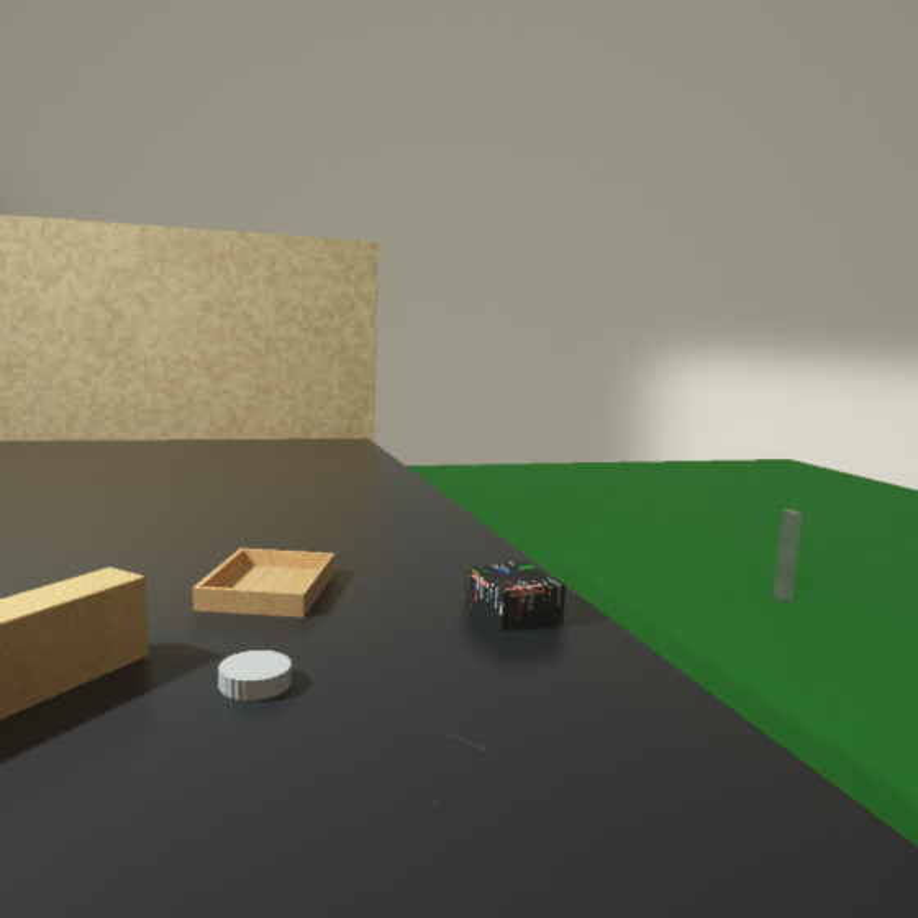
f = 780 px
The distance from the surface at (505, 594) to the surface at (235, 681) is 21 centimeters.
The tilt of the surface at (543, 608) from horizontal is 90 degrees.
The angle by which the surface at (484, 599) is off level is 90 degrees.
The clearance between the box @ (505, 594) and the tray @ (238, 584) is 12 centimeters.
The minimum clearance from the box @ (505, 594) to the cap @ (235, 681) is 17 centimeters.
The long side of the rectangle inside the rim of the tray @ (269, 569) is 10 centimeters.
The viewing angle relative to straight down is 80 degrees.
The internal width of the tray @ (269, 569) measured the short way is 8 centimeters.
